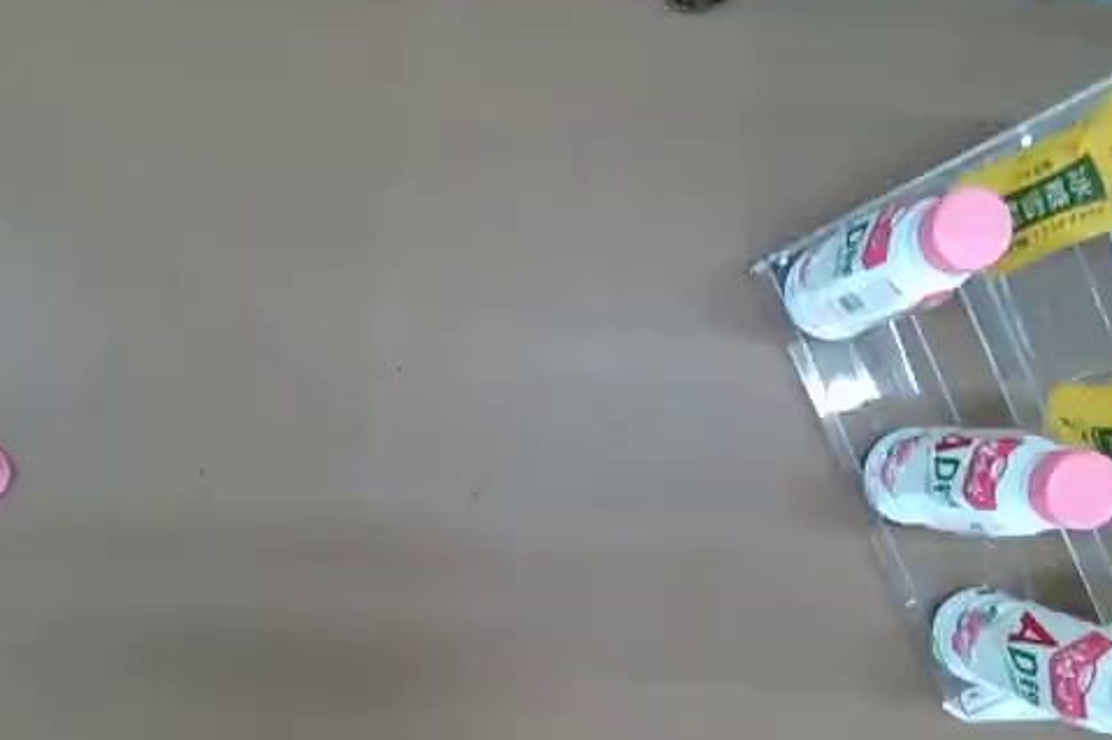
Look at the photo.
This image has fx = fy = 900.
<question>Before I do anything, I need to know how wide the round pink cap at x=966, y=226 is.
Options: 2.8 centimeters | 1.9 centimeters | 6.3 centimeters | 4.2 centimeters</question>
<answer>4.2 centimeters</answer>
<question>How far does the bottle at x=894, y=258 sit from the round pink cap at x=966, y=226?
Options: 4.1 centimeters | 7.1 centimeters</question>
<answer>4.1 centimeters</answer>
